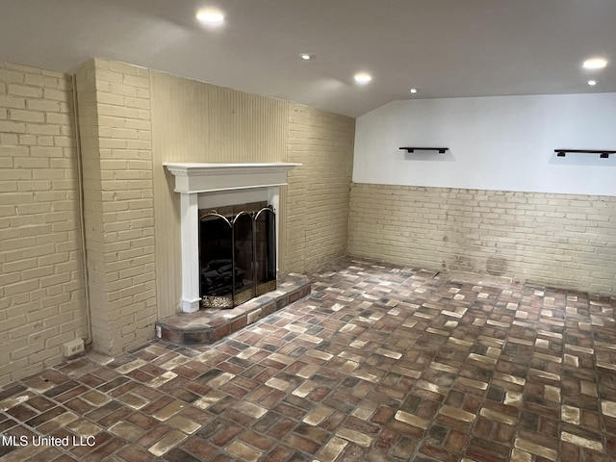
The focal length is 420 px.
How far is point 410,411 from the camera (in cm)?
265

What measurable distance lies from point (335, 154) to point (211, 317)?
3208 mm

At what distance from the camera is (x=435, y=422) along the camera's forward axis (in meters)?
2.55

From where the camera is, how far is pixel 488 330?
396 cm

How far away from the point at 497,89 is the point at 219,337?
415cm

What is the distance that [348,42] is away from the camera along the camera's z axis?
314 centimetres

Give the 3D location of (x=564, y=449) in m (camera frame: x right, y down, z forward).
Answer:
(1.42, 1.22, 2.33)

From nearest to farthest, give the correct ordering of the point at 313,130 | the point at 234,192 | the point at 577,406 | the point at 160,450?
1. the point at 160,450
2. the point at 577,406
3. the point at 234,192
4. the point at 313,130

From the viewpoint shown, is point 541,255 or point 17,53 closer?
point 17,53

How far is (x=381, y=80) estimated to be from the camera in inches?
179

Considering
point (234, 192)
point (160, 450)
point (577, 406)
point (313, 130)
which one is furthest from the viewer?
point (313, 130)

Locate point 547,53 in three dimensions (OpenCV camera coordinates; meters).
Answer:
(1.92, -1.43, 3.38)

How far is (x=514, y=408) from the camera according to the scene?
2.72 meters

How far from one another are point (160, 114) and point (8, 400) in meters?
2.22

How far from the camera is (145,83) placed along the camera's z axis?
10.5 feet

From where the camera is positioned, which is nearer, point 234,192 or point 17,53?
point 17,53

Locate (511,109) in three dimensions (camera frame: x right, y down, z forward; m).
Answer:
(2.59, -1.55, 5.36)

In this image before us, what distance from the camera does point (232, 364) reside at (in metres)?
3.15

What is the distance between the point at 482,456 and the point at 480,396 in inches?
25.2

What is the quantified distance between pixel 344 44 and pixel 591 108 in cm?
356

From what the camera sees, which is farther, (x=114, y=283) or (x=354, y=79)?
(x=354, y=79)

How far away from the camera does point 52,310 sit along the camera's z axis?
117 inches

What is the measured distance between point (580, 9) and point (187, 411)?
10.8ft
